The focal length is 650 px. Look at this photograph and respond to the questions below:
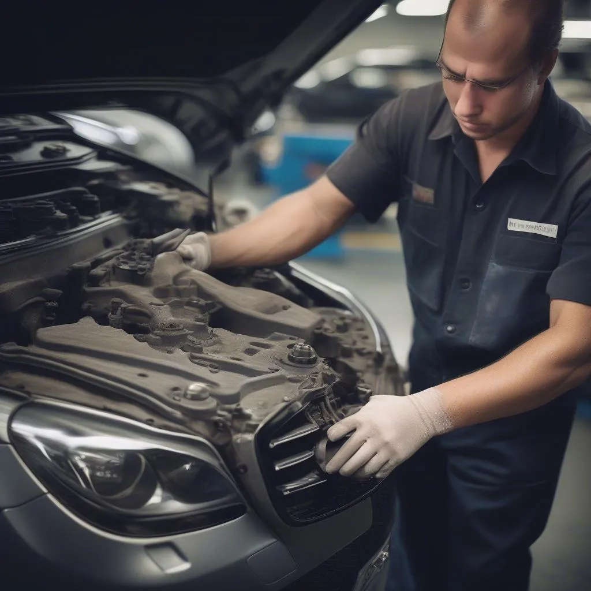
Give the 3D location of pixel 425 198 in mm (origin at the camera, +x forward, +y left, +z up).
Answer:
(1523, -303, 226)

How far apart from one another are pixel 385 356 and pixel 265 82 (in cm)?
87

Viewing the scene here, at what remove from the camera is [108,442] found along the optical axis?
0.90m

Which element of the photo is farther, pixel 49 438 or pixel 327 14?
pixel 327 14

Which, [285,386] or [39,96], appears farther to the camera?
[39,96]

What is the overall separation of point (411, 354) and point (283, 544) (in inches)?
31.1

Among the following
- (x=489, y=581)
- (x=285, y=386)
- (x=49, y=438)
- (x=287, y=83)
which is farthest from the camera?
(x=287, y=83)

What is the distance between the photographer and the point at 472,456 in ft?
4.83

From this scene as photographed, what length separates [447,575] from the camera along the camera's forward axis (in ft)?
5.02

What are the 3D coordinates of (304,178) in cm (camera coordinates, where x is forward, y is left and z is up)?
(428, -6, 77)

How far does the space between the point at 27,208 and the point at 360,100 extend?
453 centimetres

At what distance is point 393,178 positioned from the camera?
63.8 inches

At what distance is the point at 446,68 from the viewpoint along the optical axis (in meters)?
1.28

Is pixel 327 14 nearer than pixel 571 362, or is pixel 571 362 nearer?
pixel 571 362

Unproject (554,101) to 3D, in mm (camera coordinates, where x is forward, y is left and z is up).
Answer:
(1382, -548, 410)

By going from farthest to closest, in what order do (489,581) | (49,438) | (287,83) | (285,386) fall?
(287,83) > (489,581) > (285,386) > (49,438)

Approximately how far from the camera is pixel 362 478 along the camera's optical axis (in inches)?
43.9

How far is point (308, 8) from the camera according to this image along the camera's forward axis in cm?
157

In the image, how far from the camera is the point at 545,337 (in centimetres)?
124

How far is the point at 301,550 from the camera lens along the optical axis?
1009mm

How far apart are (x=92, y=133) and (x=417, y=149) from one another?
1254 millimetres

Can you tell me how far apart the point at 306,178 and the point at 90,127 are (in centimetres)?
214

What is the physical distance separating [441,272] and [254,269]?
479 mm
